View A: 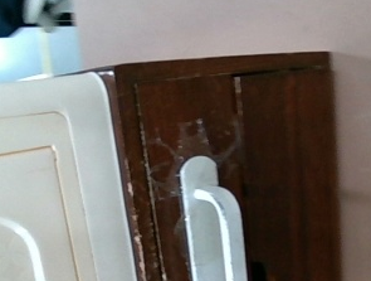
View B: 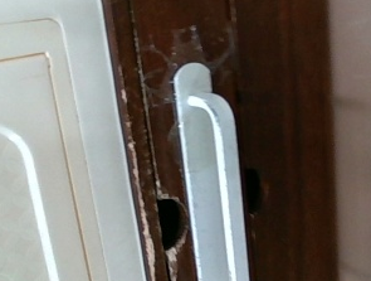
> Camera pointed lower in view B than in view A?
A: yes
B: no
A
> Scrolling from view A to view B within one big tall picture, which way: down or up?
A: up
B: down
B
